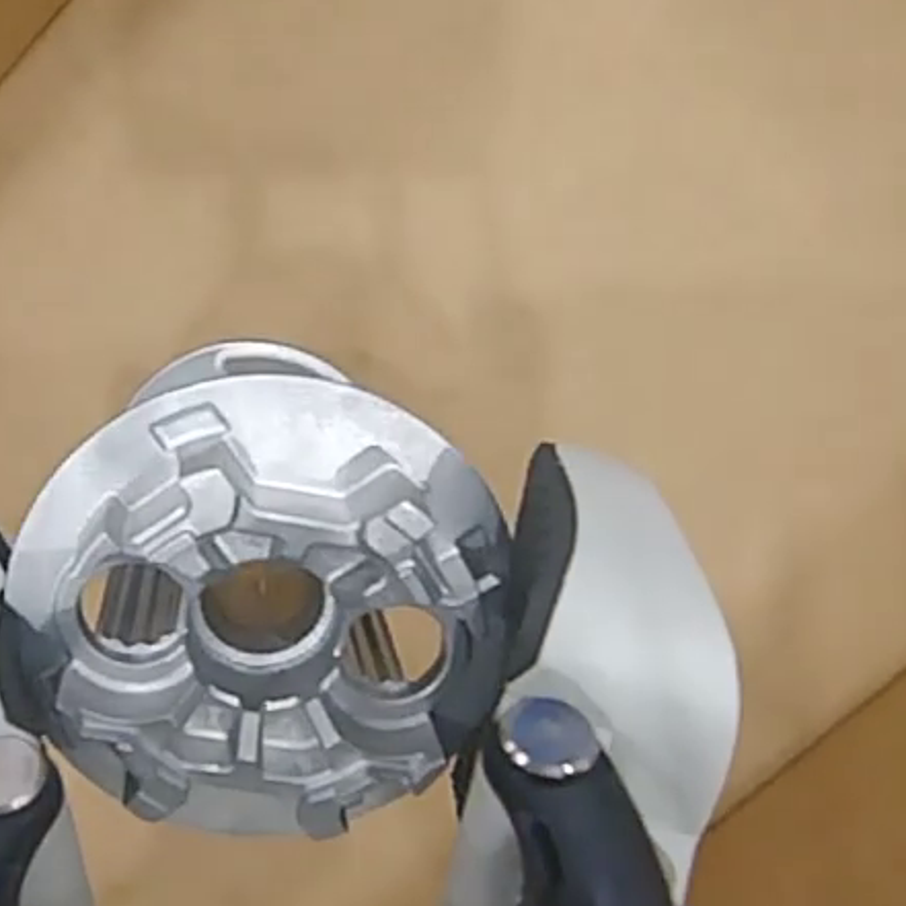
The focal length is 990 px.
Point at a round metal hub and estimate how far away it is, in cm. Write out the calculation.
Location: (247, 648)
Endpoints: (116, 794), (408, 415)
Size in pixels = sqrt((408 - 116)**2 + (794 - 415)**2) = 478 px
True size ~ 5.4 cm
Depth = focal length * true size / size in pixels = 990 * 5.4 / 478 = 11.2 cm
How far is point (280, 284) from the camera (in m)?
0.192
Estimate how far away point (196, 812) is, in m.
0.113
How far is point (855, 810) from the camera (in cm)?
18.1
